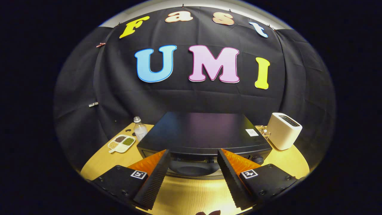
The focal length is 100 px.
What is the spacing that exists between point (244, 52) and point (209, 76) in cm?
36.2

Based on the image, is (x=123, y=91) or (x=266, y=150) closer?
(x=266, y=150)

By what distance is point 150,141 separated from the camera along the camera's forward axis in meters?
0.20

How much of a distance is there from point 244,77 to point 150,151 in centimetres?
71.3

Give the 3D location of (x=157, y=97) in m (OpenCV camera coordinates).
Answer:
(-0.265, -0.120, 0.667)

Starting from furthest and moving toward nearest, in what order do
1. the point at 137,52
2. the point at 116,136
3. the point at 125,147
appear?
the point at 137,52, the point at 116,136, the point at 125,147

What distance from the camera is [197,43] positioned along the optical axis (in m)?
0.51

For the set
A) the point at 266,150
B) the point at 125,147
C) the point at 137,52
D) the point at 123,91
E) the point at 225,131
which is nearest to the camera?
the point at 266,150

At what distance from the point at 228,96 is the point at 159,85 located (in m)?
0.49

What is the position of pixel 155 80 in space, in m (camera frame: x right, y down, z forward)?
(-0.268, -0.246, 0.620)

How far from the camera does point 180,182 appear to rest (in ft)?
0.75

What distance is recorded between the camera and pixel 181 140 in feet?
0.69

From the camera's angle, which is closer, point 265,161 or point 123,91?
point 265,161

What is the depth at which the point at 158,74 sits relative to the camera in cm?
60.3

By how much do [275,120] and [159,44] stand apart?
3.045 ft

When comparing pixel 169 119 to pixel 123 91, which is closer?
pixel 169 119

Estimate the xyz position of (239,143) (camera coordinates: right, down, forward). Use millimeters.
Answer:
(103, 82, 193)

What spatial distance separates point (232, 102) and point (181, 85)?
381 millimetres

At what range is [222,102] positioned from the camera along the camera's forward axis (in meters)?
0.67

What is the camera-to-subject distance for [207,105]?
26.69 inches

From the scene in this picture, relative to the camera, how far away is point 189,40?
1.633 ft

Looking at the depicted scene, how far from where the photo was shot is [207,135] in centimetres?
23.0
